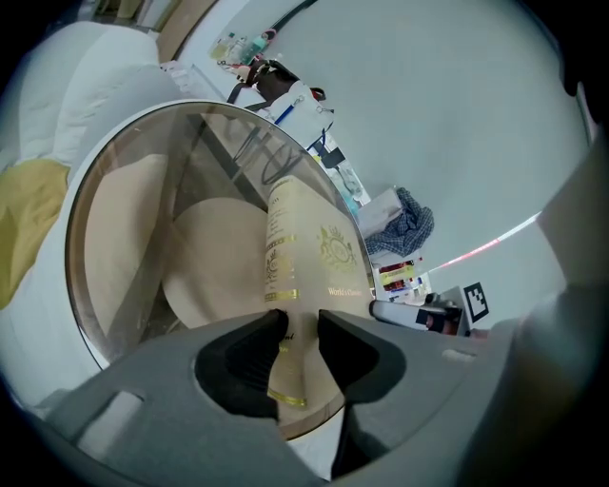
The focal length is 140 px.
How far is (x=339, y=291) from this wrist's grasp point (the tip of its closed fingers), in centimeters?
4.1

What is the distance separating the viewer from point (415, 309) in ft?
0.48

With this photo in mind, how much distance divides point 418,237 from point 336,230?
0.54 meters

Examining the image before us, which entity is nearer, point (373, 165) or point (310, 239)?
point (310, 239)

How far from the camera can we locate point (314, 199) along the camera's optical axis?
0.16 meters

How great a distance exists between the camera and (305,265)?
0.404 feet

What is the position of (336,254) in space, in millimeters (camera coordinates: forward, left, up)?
(155, -37, -15)

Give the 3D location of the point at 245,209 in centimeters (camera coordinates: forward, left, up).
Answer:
(46.2, 19.5, 10.6)

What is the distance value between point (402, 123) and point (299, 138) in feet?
1.57

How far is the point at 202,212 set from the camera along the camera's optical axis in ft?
1.14

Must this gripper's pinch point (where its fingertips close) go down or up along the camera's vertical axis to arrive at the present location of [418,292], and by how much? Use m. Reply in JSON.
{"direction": "down", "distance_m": 0.230}

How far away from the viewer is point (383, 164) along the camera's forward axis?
587mm

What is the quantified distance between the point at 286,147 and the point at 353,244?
14.91 inches

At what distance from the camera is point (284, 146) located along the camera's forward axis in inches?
15.49

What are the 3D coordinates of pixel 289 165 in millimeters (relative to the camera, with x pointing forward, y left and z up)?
(510, 48, 286)

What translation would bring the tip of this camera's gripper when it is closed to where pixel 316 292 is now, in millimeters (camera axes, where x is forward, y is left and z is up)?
(10, -4, 8)

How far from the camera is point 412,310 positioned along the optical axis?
0.487ft

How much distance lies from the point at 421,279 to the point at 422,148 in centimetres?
69.9

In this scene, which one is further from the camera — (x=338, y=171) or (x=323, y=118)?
(x=338, y=171)

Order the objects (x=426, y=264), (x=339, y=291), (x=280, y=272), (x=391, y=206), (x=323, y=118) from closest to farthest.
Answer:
(x=280, y=272) < (x=339, y=291) < (x=323, y=118) < (x=391, y=206) < (x=426, y=264)

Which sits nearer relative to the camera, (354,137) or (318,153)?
(354,137)

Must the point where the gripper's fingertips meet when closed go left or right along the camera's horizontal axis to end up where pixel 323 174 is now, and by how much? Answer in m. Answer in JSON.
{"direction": "right", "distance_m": 0.064}

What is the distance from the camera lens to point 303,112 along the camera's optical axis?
440 millimetres

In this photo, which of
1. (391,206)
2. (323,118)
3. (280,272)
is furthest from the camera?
(391,206)

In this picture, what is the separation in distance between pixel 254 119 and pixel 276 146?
125mm

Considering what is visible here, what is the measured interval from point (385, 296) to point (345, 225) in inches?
29.74

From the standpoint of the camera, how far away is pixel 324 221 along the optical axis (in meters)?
0.16
